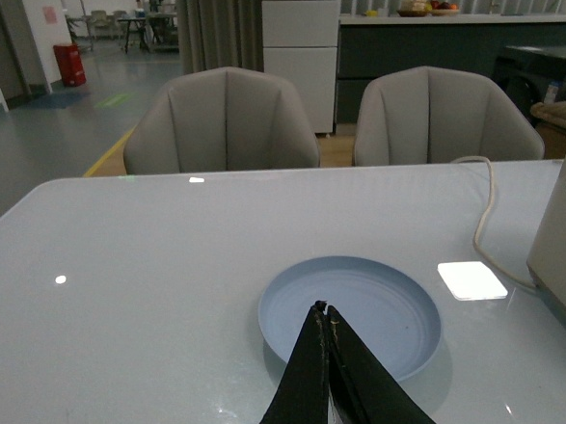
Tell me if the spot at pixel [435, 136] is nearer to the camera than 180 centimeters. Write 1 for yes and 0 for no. 1
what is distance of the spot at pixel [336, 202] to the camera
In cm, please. About 71.9 centimeters from the camera.
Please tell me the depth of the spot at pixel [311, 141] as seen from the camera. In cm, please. Maybe 94.4 centimeters.
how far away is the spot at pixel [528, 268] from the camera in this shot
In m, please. 0.503 meters.
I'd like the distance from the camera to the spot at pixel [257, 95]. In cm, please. I'd estimate 96.8 centimeters.
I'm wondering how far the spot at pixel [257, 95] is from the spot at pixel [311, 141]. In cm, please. 17.9 centimeters or so.
